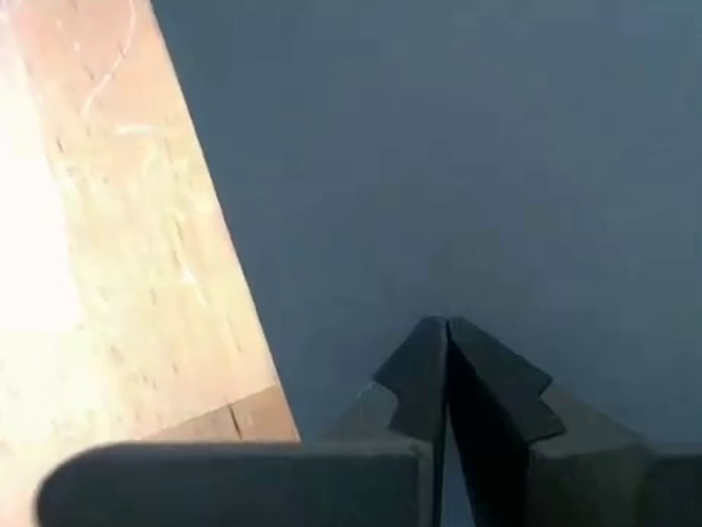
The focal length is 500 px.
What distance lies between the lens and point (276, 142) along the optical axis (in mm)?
128

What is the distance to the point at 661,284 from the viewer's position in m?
0.102

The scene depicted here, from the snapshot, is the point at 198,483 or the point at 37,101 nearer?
the point at 198,483

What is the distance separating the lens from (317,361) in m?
0.115

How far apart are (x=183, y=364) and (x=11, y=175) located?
0.242 feet

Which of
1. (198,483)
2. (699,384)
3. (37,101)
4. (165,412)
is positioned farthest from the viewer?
(37,101)

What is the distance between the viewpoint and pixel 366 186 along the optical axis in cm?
12.1

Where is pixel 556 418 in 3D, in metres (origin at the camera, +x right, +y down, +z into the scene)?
(0.027, 0.020, 0.062)

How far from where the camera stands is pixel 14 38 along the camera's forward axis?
15.5cm

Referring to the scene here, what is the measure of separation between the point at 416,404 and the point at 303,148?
0.259 feet

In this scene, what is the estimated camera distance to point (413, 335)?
0.310ft

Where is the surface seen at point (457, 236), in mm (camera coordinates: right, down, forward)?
(25, -6, 113)

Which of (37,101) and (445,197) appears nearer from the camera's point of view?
(445,197)

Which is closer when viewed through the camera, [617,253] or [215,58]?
[617,253]

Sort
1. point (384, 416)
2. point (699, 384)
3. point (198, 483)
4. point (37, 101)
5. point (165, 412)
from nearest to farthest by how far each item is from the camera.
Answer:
point (198, 483), point (384, 416), point (699, 384), point (165, 412), point (37, 101)

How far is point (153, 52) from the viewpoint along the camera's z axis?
0.478 feet

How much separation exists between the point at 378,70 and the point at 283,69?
0.083 feet

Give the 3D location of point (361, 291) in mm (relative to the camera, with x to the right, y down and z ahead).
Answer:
(3, 7, 116)

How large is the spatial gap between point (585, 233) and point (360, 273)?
2.06 inches

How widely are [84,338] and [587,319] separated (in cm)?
12.0

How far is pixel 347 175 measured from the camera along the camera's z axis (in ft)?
0.401

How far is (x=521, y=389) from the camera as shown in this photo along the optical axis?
7.0 cm

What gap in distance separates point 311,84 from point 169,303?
6.6 cm
